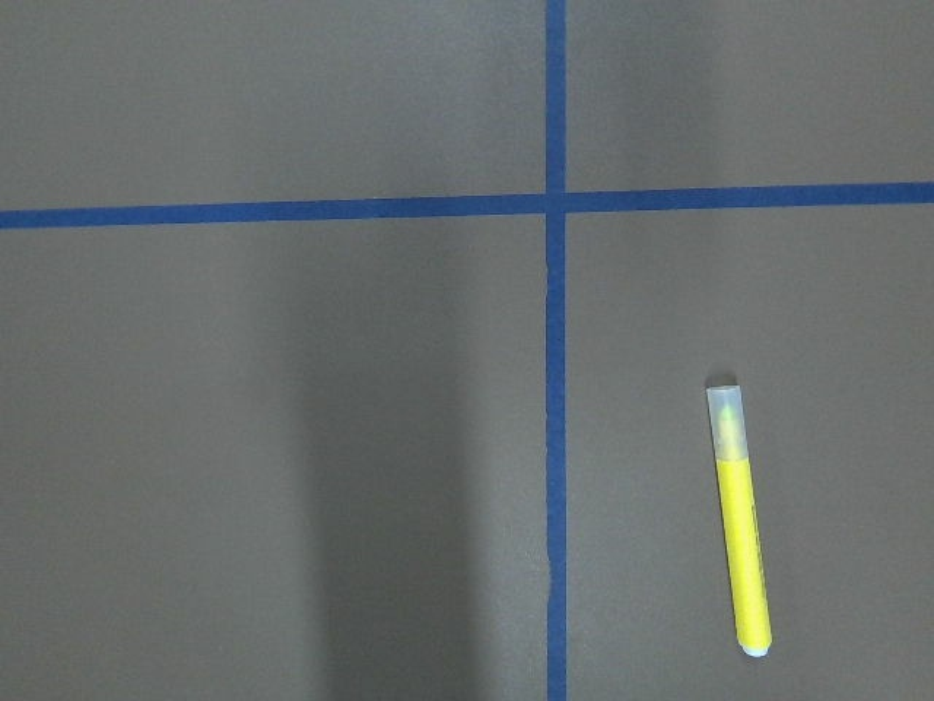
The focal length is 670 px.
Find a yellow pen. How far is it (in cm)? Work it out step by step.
Pixel: (724, 400)
Endpoints: (723, 387), (756, 655)
Size in pixels = √((756 - 723)² + (655 - 387)²) = 270 px
Actual size ≈ 13.4 cm
Distance = focal length × actual size / size in pixels = 670 × 13.4 / 270 = 33.3 cm
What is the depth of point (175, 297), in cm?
36.8
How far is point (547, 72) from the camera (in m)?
0.34
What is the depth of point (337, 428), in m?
0.36
